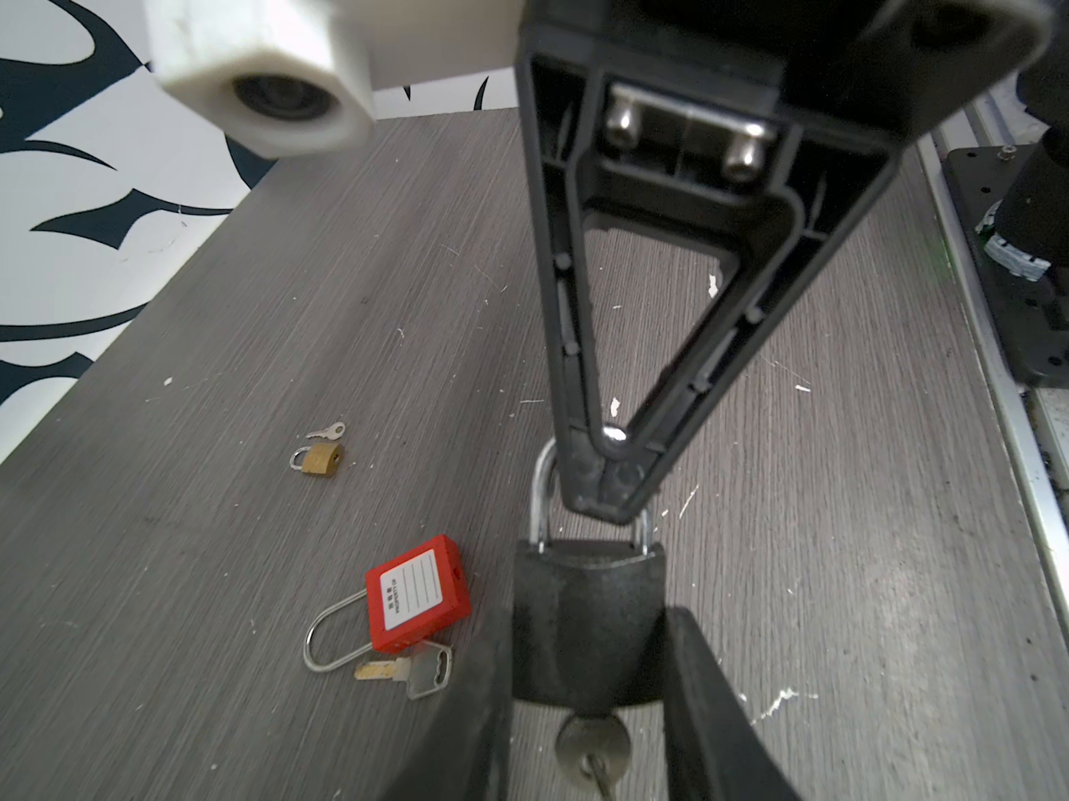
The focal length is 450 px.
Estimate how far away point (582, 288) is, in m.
0.082
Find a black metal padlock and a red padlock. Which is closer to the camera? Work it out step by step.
Black metal padlock: at (588, 585), depth ≈ 9.0 cm
Red padlock: at (418, 585), depth ≈ 23.0 cm
Compare the depths: 9.0 < 23.0
Closer: black metal padlock
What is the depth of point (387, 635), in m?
0.220
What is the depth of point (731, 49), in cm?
6.8
